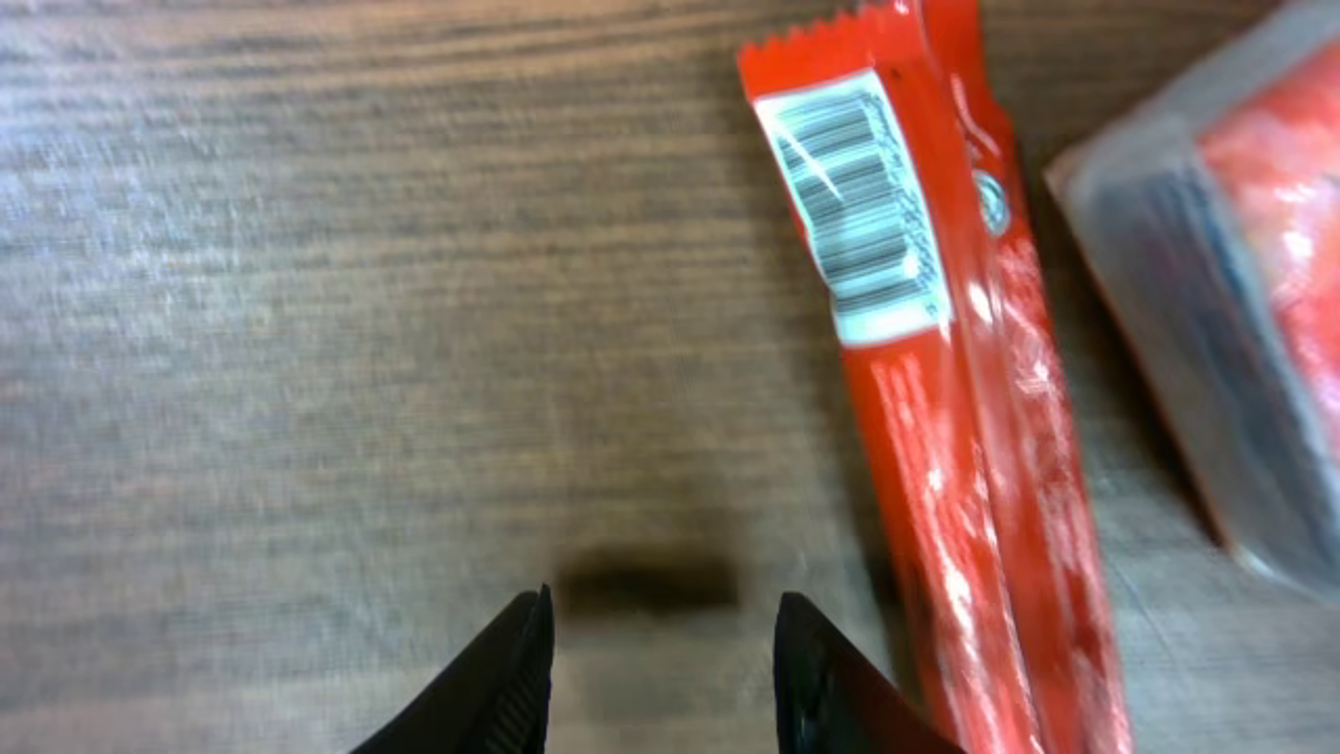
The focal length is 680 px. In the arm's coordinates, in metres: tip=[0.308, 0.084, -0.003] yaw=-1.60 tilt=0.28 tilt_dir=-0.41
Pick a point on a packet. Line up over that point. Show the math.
Packet: pixel (886, 126)
Spot straight below the gripper: (656, 593)
Gap right in the picture ≈ 0.027 m
Gap up in the picture ≈ 0.066 m
Picture right, in the arm's axes = (cos(yaw), sin(yaw)) = (cos(-1.60), sin(-1.60)) = (-0.029, -1.000)
Picture up, in the arm's axes = (-sin(yaw), cos(yaw)) = (1.000, -0.029)
Move = gap right × picture right + gap up × picture up = 0.027 × (-0.029, -1.000) + 0.066 × (1.000, -0.029) = (0.065, -0.029) m
New position = tip + move = (0.308, 0.084) + (0.065, -0.029) = (0.373, 0.055) m
Length of the move = √(0.065² + (-0.029)²) = 0.071 m
Lined up already (within 0.02 m)? 0.071 ≥ 0.02, so no
